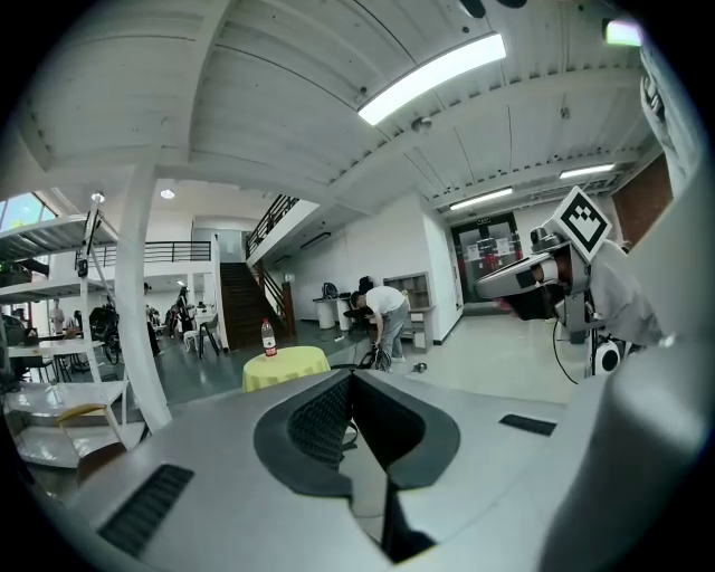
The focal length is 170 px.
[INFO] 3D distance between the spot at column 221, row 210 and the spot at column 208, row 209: 0.6m
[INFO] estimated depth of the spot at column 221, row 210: 5.6m
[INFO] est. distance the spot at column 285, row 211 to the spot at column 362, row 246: 2.2m
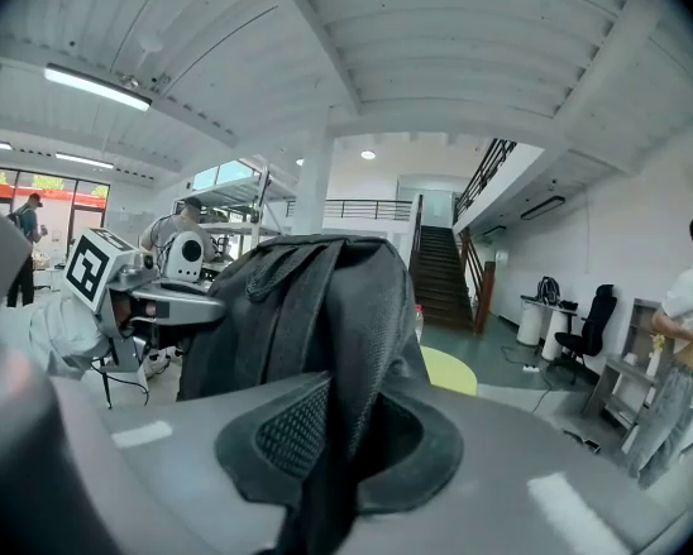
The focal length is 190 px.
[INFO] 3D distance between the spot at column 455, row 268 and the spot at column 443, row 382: 4.5m
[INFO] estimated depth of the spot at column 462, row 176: 6.0m
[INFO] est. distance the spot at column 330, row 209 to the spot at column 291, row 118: 5.8m
